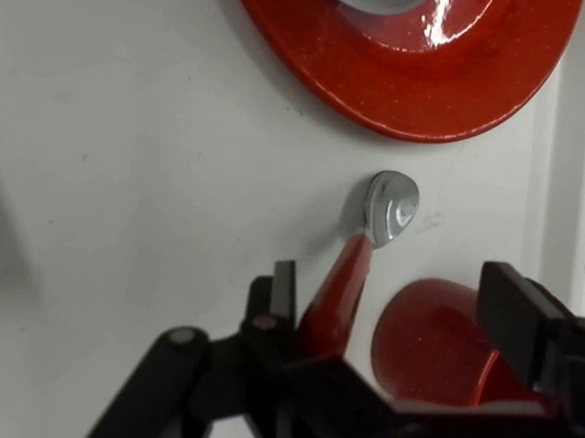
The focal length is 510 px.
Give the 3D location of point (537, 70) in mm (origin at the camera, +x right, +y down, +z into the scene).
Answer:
(145, -88, 304)

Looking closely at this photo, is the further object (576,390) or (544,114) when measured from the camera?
(544,114)

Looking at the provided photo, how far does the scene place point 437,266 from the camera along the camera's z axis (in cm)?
31.2

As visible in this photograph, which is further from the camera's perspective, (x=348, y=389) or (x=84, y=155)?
(x=84, y=155)

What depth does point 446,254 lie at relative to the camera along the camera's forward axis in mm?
314

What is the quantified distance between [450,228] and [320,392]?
0.790ft

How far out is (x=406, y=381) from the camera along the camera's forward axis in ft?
0.867

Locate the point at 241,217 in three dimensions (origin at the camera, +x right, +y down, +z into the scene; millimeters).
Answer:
(-24, 0, 243)

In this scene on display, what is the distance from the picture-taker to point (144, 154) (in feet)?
0.718

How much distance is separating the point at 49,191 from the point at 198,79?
0.078 m

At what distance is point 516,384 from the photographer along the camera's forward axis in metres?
0.290

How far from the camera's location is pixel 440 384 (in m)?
0.242

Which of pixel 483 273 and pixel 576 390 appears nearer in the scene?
pixel 576 390

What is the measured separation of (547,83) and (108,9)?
0.275 metres

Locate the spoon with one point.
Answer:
[346,276]

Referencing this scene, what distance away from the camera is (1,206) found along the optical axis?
0.643ft

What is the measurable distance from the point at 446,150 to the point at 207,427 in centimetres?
23.2

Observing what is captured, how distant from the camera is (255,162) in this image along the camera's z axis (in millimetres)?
243
